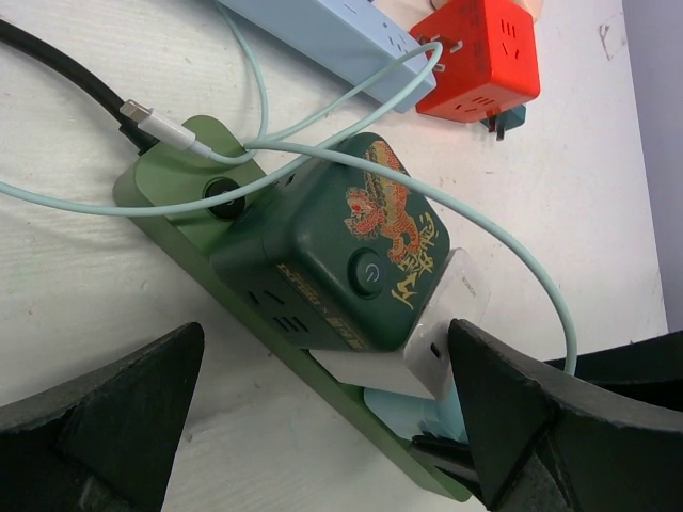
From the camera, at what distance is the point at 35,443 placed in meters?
0.068

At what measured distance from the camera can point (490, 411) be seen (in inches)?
4.19

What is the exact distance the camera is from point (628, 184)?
529 mm

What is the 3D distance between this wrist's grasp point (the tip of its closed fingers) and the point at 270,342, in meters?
0.054

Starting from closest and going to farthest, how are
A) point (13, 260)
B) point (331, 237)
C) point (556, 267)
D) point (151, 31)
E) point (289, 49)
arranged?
point (331, 237) → point (13, 260) → point (151, 31) → point (289, 49) → point (556, 267)

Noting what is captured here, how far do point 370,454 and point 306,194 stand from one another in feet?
0.577

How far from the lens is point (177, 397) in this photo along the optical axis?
0.409 ft

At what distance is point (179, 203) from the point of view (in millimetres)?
148

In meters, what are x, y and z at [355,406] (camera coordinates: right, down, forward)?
(0.004, 0.071, 0.200)

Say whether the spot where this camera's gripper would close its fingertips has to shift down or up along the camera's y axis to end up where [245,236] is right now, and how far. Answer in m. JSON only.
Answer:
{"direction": "up", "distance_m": 0.032}

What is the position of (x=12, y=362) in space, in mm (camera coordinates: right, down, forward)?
(-115, 35, 141)

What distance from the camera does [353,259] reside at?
12.1 cm

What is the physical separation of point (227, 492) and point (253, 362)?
5.7cm

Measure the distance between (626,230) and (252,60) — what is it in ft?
1.658

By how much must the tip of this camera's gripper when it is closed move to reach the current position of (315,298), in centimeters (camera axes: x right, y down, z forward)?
(-0.2, -1.3, -2.6)

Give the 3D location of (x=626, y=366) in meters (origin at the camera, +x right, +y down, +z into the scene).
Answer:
(0.101, 0.039, 0.149)

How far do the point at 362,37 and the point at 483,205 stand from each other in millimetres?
170

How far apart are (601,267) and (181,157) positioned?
45.9 centimetres

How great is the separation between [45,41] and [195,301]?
0.371 ft

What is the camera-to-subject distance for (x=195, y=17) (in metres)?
0.190

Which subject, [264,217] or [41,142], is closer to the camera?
[264,217]

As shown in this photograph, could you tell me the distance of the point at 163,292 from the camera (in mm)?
173

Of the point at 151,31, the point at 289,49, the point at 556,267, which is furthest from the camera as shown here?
the point at 556,267

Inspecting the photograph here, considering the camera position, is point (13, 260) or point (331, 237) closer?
point (331, 237)

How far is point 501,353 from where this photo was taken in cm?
10.6

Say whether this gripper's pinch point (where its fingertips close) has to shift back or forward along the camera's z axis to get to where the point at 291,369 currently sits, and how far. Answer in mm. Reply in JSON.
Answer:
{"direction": "forward", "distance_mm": 57}
